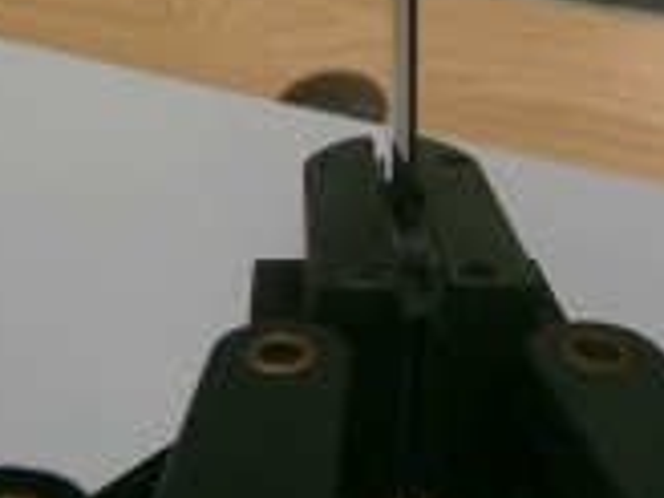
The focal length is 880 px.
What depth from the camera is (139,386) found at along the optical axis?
0.947 ft

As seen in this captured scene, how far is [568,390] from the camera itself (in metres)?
0.069

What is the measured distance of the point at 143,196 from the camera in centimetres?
33.1

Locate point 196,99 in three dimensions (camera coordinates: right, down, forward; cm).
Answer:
(-5.5, -6.1, 35.3)

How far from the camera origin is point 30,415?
290 millimetres

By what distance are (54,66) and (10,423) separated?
0.164 metres

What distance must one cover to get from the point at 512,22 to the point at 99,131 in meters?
0.181

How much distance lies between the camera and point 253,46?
0.396 meters

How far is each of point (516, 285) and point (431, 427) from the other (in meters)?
0.016

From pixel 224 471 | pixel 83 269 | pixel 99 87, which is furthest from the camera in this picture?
pixel 99 87

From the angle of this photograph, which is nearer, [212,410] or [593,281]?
[212,410]

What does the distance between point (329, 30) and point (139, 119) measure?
0.099 meters

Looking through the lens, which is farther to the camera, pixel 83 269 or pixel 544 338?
pixel 83 269

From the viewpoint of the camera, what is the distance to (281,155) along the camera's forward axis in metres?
0.330

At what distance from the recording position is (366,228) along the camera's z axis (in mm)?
90

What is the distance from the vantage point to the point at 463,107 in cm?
35.5

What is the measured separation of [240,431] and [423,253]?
0.032 metres

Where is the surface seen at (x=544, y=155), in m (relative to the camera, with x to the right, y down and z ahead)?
(0.081, -0.036, 0.335)

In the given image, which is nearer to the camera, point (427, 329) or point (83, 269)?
point (427, 329)

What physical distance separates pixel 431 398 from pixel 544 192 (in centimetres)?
22.8

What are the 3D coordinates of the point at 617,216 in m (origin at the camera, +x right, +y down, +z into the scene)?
(0.093, -0.011, 0.290)

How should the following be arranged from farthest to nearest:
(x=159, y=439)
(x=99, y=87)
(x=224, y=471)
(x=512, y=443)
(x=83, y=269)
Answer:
(x=99, y=87) → (x=83, y=269) → (x=159, y=439) → (x=512, y=443) → (x=224, y=471)

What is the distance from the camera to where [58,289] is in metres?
0.314
